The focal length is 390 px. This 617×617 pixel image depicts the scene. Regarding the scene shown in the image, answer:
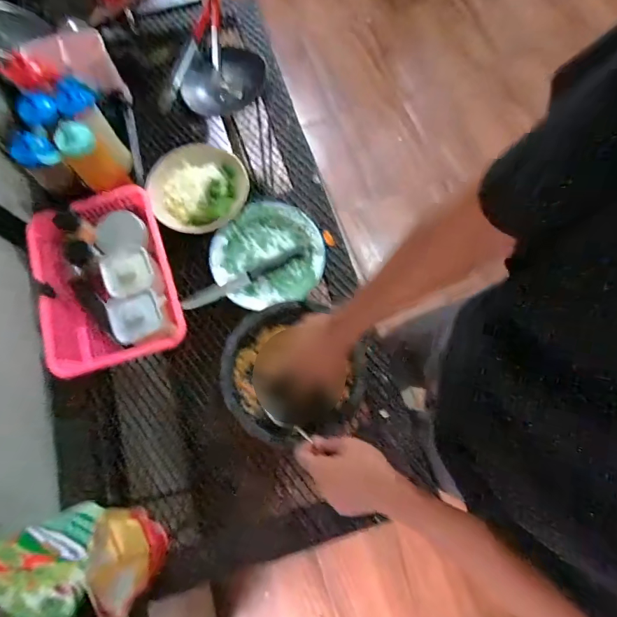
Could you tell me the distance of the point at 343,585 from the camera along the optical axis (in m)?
1.263

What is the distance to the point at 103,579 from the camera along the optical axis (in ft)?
1.625

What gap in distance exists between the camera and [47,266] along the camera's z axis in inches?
27.48

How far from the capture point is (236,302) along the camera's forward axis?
72.9cm

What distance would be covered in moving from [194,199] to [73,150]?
21.0 cm

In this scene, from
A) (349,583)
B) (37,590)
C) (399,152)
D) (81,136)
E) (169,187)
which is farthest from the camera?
(399,152)

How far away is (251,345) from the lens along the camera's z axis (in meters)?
0.678

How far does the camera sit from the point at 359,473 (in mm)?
462

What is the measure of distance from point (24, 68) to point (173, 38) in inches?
14.11

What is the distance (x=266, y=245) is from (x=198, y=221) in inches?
5.47

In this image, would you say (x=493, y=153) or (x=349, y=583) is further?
(x=493, y=153)

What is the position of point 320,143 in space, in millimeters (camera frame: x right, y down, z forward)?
(52, -743, 1757)

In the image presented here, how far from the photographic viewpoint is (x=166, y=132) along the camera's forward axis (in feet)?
2.967

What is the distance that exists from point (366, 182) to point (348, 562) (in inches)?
59.02

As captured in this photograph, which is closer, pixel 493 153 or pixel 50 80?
pixel 50 80

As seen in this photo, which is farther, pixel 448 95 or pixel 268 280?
pixel 448 95

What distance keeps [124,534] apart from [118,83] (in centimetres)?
85.5

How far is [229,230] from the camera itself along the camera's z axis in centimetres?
78.3

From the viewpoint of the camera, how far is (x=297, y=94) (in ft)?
5.944

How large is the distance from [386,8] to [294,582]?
250.7cm

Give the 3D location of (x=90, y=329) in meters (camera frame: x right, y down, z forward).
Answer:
(-0.402, 0.038, 0.721)

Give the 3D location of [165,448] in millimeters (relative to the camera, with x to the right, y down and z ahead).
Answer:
(-253, 247, 693)

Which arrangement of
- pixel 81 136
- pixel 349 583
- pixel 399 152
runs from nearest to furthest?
pixel 81 136, pixel 349 583, pixel 399 152
